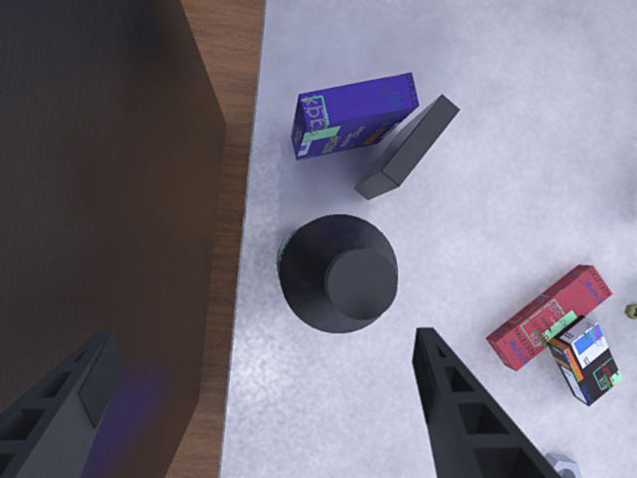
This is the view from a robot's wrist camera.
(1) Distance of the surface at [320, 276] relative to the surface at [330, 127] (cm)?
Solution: 12.7
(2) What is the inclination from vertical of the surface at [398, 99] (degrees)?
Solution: 90
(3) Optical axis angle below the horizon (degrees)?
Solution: 84
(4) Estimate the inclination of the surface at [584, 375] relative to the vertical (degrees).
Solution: 73
